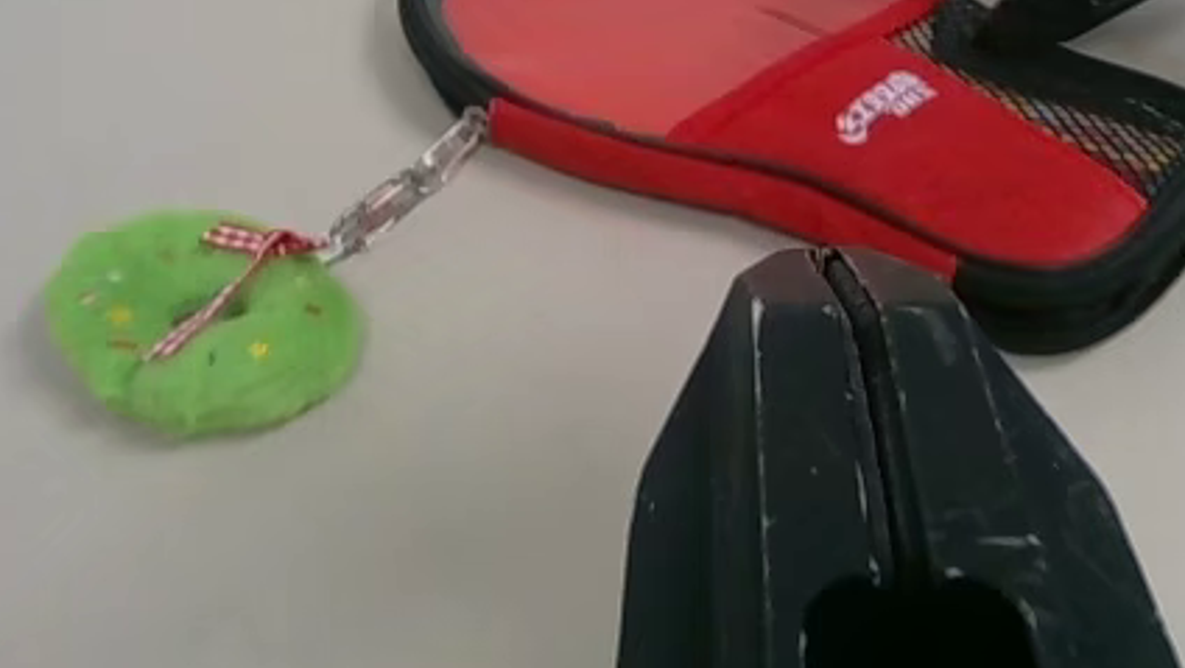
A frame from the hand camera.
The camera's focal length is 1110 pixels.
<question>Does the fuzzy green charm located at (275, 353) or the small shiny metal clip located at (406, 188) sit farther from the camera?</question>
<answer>small shiny metal clip</answer>
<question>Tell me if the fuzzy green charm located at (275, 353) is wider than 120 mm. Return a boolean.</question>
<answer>false</answer>
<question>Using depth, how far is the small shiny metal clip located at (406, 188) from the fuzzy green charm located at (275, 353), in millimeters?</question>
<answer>67</answer>
